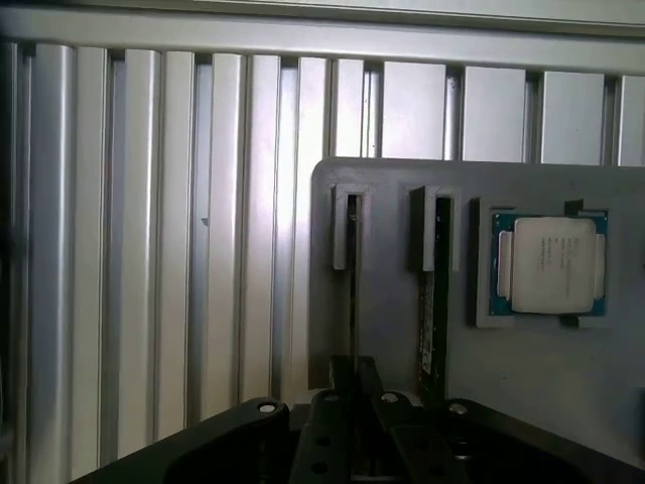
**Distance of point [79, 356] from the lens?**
183 millimetres or so.

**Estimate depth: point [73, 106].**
Around 182 millimetres.

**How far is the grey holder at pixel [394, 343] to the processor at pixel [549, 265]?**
Roughly 77 millimetres.

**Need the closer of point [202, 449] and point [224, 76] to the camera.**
Point [202, 449] is closer to the camera.

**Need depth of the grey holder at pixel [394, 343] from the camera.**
The depth is 184 millimetres.

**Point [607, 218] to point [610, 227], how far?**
The distance is about 4 millimetres.

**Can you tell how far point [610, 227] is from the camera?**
177 millimetres from the camera.

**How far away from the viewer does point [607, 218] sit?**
Somewhere near 177 millimetres.

